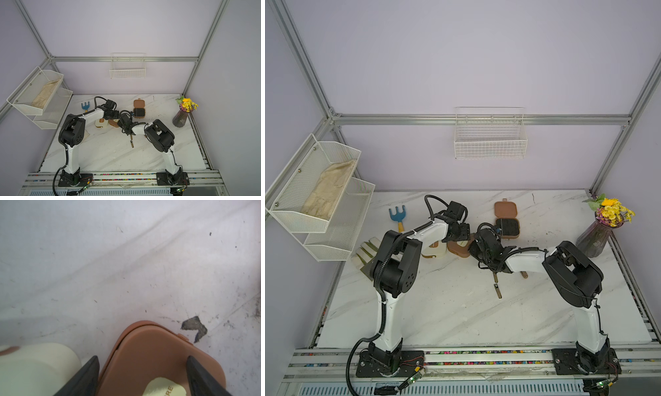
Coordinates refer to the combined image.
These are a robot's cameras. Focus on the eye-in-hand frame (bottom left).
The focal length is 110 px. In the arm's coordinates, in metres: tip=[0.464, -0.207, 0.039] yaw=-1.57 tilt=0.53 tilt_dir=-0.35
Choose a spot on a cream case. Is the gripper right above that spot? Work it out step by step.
Cream case: at (30, 364)
Where the gripper would land: (144, 362)
Offset right in the image: about -0.078 m
Offset up in the image: about 0.009 m
Image right, in the arm's axes = (cos(yaw), sin(yaw)) = (cos(-1.57), sin(-1.57)) = (0.001, -1.000)
Image up, in the arm's axes = (-sin(yaw), cos(yaw)) = (1.000, 0.001)
Move = offset right * image right + offset up * image up = -0.078 * (0.001, -1.000) + 0.009 * (1.000, 0.001) = (0.009, 0.078) m
New position = tip + move = (0.464, -0.207) + (0.009, 0.078) = (0.473, -0.129) m
Distance to move = sqrt(0.009^2 + 0.078^2) = 0.079 m
Lined up (within 0.02 m)? 0.079 >= 0.02, so no
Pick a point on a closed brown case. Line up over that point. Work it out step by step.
Closed brown case: at (151, 339)
Where the gripper would land: (144, 362)
Offset right in the image: about 0.004 m
Offset up in the image: about 0.020 m
Image right, in the arm's axes = (cos(yaw), sin(yaw)) = (cos(-1.57), sin(-1.57)) = (0.001, -1.000)
Image up, in the arm's axes = (-sin(yaw), cos(yaw)) = (1.000, 0.001)
Move = offset right * image right + offset up * image up = 0.004 * (0.001, -1.000) + 0.020 * (1.000, 0.001) = (0.020, -0.004) m
New position = tip + move = (0.464, -0.207) + (0.020, -0.004) = (0.484, -0.211) m
Distance to move = sqrt(0.020^2 + (-0.004)^2) = 0.02040 m
Lined up before the move (within 0.02 m)? 0.02040 >= 0.02, so no
